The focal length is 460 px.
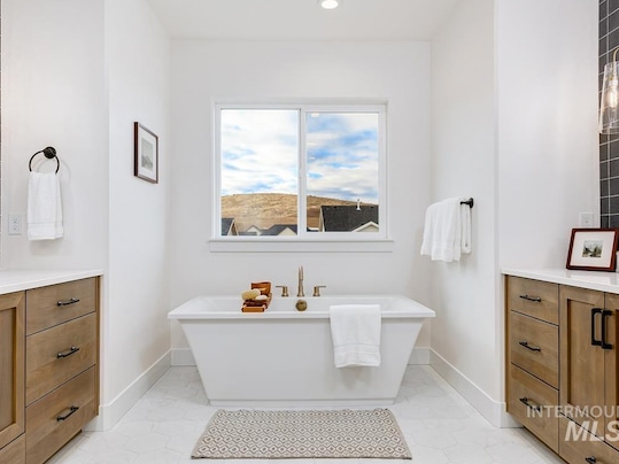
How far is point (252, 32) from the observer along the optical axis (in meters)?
3.54

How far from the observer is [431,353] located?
3.69 metres

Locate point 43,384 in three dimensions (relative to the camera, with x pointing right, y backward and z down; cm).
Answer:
(-111, -190, 63)

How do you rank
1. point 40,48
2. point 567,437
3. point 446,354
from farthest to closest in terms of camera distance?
point 446,354, point 40,48, point 567,437

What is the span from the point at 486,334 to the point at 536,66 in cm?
151

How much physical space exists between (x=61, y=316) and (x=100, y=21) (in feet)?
5.00

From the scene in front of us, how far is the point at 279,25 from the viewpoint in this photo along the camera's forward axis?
11.3 feet

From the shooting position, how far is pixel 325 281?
3708mm

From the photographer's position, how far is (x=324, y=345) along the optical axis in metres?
2.73

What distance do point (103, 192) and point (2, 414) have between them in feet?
3.79

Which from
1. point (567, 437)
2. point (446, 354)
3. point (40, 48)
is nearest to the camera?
point (567, 437)

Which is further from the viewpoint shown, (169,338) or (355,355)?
(169,338)

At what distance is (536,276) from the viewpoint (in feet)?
7.18

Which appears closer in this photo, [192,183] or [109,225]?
[109,225]

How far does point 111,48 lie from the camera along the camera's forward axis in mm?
2478

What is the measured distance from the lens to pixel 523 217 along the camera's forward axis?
2524mm

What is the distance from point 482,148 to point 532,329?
105 centimetres

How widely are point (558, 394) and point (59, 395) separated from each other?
2.20 m

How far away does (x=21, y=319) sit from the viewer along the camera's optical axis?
1743mm

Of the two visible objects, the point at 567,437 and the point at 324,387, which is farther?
the point at 324,387

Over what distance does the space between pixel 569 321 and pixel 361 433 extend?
3.76 ft

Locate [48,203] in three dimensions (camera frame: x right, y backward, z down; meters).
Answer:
(-1.32, -2.32, -0.14)

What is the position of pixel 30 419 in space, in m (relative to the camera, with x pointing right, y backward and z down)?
(-1.11, -1.81, 0.74)
